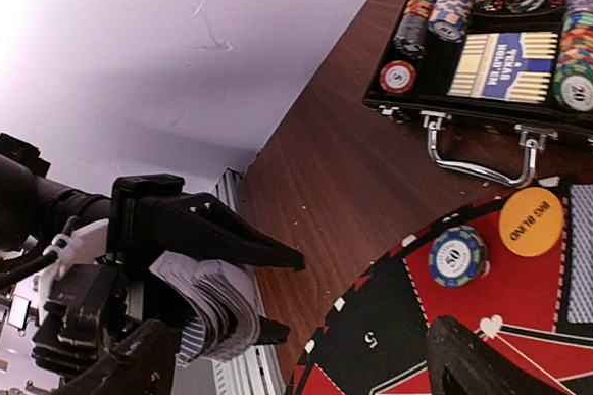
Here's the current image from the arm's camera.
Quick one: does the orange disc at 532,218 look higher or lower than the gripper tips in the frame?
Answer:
In the frame, the orange disc at 532,218 appears higher than the gripper tips.
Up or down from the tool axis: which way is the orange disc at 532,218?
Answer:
In the tool frame, the vertical direction toward the orange disc at 532,218 is down.
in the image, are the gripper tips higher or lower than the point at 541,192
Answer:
The gripper tips are lower in the image.
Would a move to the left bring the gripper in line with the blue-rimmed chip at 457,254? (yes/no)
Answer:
no
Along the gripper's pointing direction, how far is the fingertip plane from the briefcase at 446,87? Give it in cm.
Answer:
Still 21.8 cm.
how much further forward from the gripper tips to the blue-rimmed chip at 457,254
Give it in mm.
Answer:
Approximately 104 mm.
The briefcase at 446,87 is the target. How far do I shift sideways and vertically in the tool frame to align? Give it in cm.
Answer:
To center the briefcase at 446,87 on the tool axis, the gripper moves 13.2 cm to the right and 3.1 cm up.
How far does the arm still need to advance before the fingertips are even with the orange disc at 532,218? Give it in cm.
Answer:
About 9.7 cm.
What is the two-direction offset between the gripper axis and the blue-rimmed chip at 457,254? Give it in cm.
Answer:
Move 11.0 cm to the right and 5.9 cm down.
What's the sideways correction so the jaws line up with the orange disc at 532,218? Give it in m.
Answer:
From here, 0.158 m to the right.
